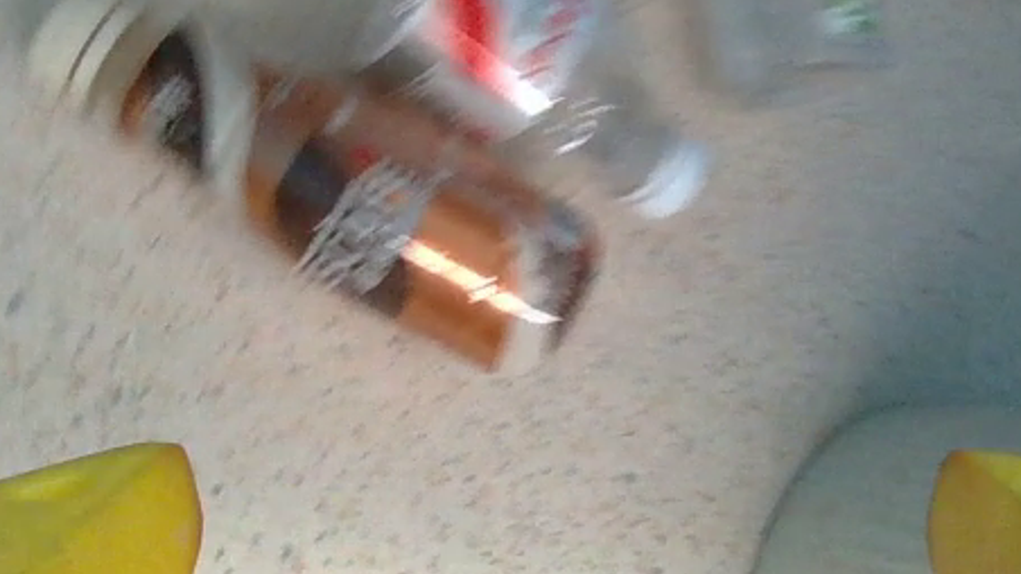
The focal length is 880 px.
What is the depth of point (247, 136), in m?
0.232
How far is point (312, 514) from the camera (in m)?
0.270
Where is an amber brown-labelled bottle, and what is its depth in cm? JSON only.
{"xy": [391, 211], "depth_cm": 23.6}
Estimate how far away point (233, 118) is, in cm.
23.2
